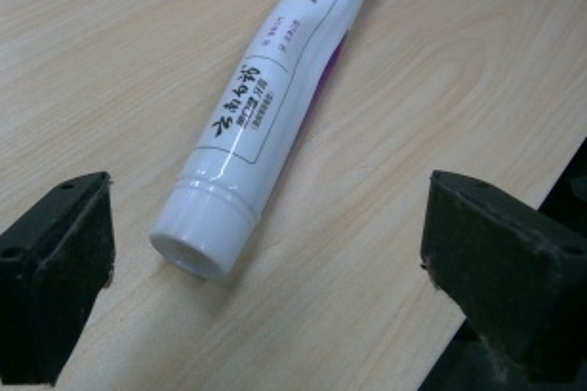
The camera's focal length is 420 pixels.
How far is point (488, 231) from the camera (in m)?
0.07
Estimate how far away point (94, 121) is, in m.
0.17
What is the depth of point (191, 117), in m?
0.17
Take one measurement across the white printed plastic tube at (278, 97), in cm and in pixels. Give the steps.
Actual size ≈ 3.0 cm
Opposite edges: (234, 75), (306, 111)
Size in the image = √((306 - 234)² + (111 - 75)²) = 80 px
